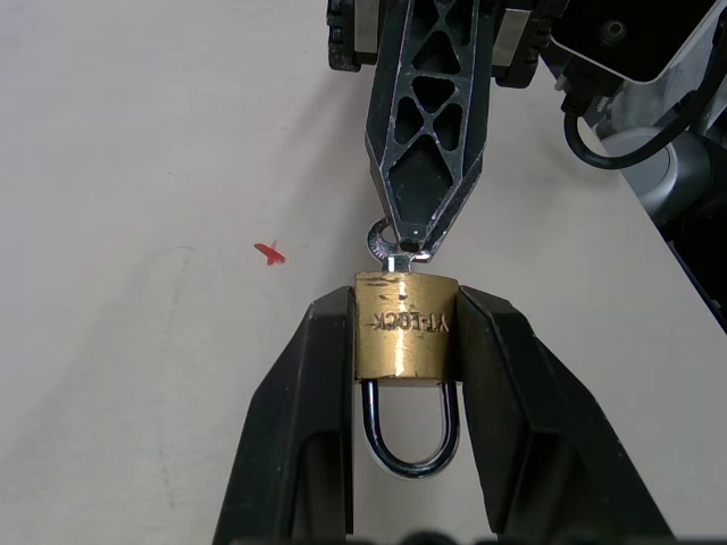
### How far is the surface at (276, 420) from where the picture was taken? Reply in plain English.
From the viewpoint of this photo, the surface at (276, 420) is 6.3 cm away.

### need distance the key seen at (387, 246) to the brass padlock seen at (404, 327)
Reply in plain English.
From the key seen at (387, 246) to the brass padlock seen at (404, 327) it is 1.9 cm.

### The brass padlock seen at (404, 327) — depth? Reply in plain English.
The camera is separated from the brass padlock seen at (404, 327) by 9.0 cm.

